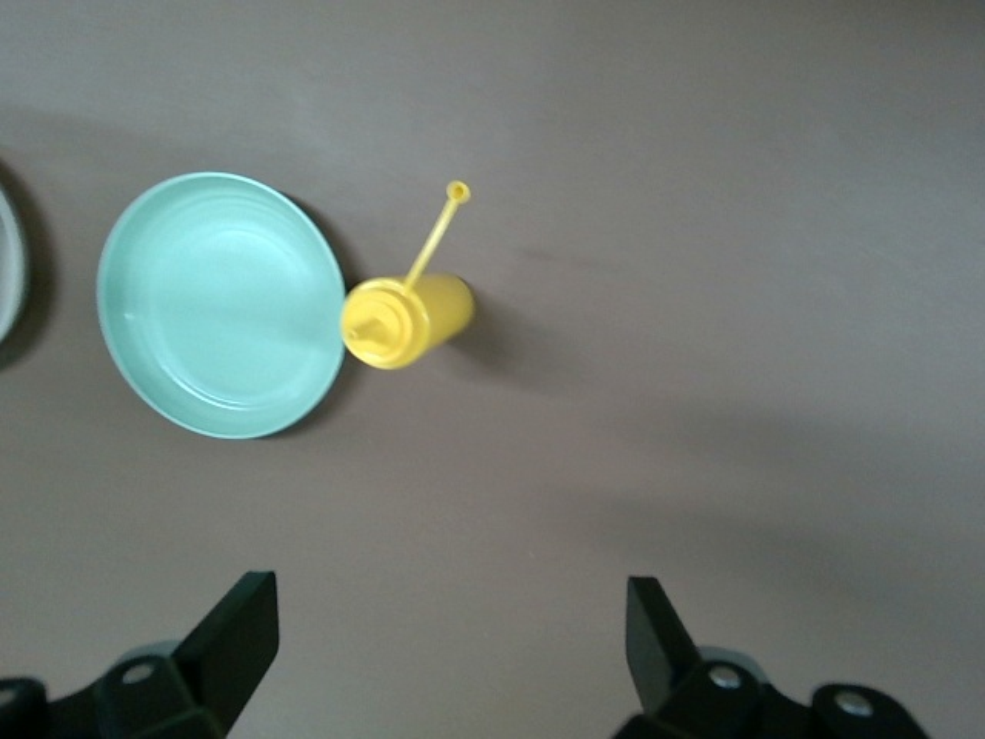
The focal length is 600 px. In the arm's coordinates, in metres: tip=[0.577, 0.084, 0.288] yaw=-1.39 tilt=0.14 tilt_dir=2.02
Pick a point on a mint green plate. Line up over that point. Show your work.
Mint green plate: at (220, 291)
Going straight down, the gripper lands at: (530, 392)
Gap right in the picture: about -0.241 m
Gap up in the picture: about 0.078 m
Picture right, in the arm's axes = (cos(yaw), sin(yaw)) = (cos(-1.39), sin(-1.39)) = (0.180, -0.984)
Picture up, in the arm's axes = (-sin(yaw), cos(yaw)) = (0.984, 0.180)
Move = gap right * picture right + gap up * picture up = -0.241 * (0.180, -0.984) + 0.078 * (0.984, 0.180) = (0.033, 0.251) m
Goal = tip + move = (0.577, 0.084) + (0.033, 0.251) = (0.610, 0.335) m
Length of the move = sqrt(0.033^2 + 0.251^2) = 0.253 m
Lined up already (within 0.02 m)? 0.253 >= 0.02, so no
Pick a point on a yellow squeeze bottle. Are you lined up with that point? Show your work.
Yellow squeeze bottle: at (394, 316)
Going straight down, the gripper lands at: (530, 392)
Gap right in the picture: about -0.059 m
Gap up in the picture: about 0.066 m
Picture right, in the arm's axes = (cos(yaw), sin(yaw)) = (cos(-1.39), sin(-1.39)) = (0.180, -0.984)
Picture up, in the arm's axes = (-sin(yaw), cos(yaw)) = (0.984, 0.180)
Move = gap right * picture right + gap up * picture up = -0.059 * (0.180, -0.984) + 0.066 * (0.984, 0.180) = (0.054, 0.070) m
Goal = tip + move = (0.577, 0.084) + (0.054, 0.070) = (0.631, 0.154) m
Length of the move = sqrt(0.054^2 + 0.070^2) = 0.088 m
Lined up (within 0.02 m)? 0.088 >= 0.02, so no
